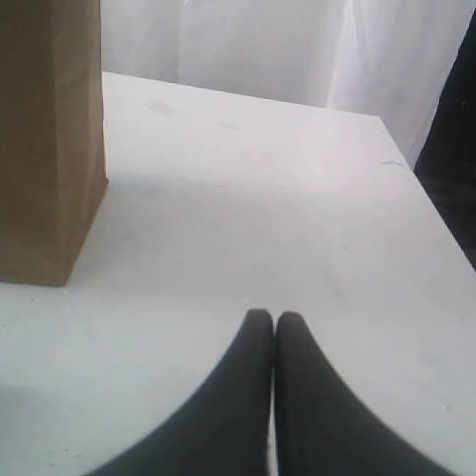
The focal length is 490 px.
the bag at (32,168) along-axis offset from the gripper tips (metres): 0.20
lateral correction for the bag at (32,168) (metres; positive means right): -0.15
